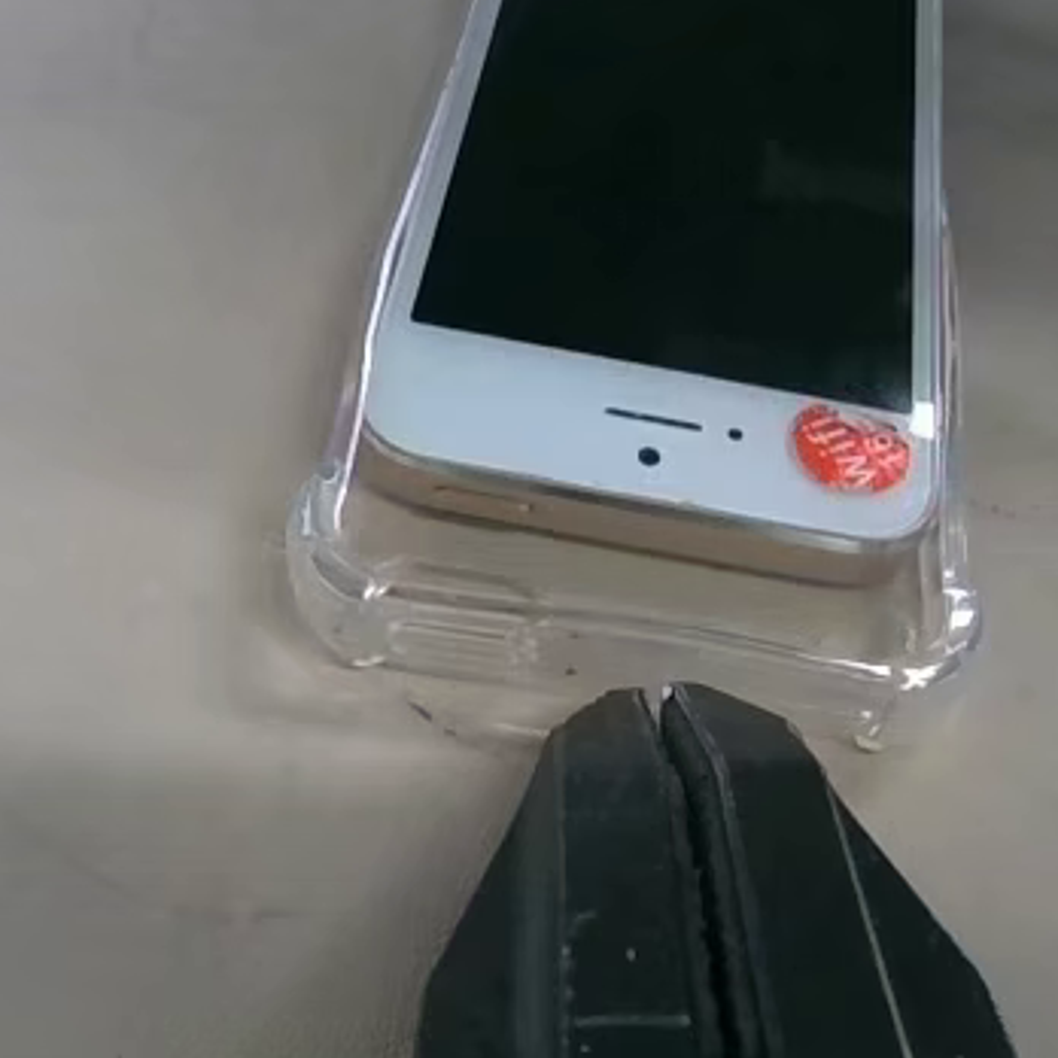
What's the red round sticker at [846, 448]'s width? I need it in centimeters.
1.1
